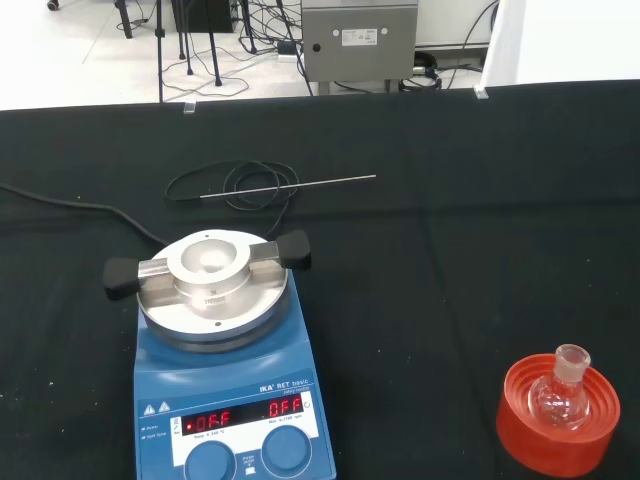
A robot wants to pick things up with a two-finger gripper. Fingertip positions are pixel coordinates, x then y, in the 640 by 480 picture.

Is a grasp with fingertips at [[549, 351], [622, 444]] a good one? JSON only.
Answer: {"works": true}

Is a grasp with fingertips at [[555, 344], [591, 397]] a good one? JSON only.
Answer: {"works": true}

